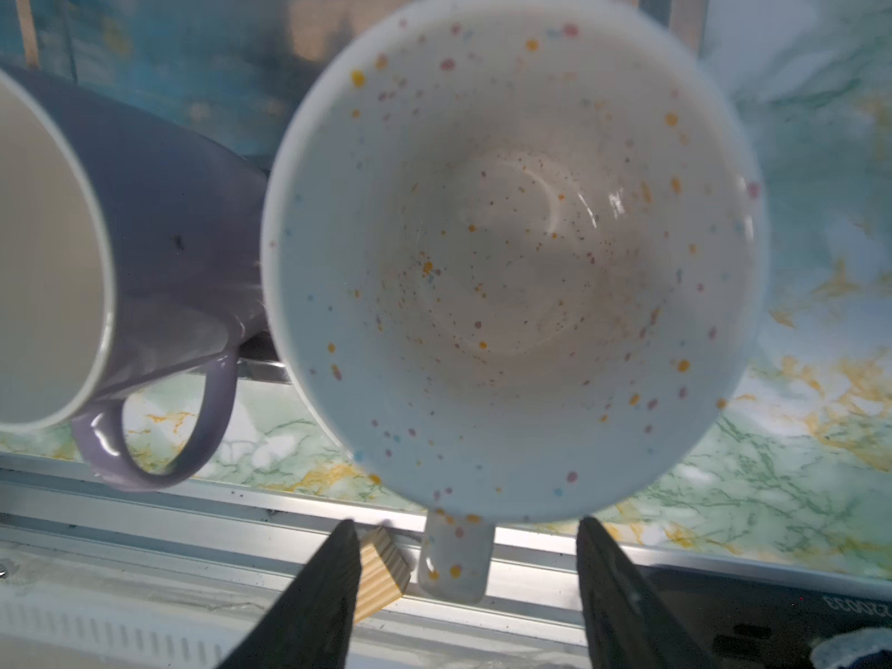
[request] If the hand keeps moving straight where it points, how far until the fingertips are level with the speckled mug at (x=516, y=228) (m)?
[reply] roughly 0.086 m
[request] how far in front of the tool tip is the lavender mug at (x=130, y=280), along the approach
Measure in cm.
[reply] roughly 2.1 cm
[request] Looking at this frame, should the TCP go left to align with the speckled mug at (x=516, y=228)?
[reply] nope
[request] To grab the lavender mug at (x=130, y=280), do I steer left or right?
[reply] left
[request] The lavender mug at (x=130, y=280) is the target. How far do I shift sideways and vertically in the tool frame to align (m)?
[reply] left: 0.078 m, up: 0.058 m
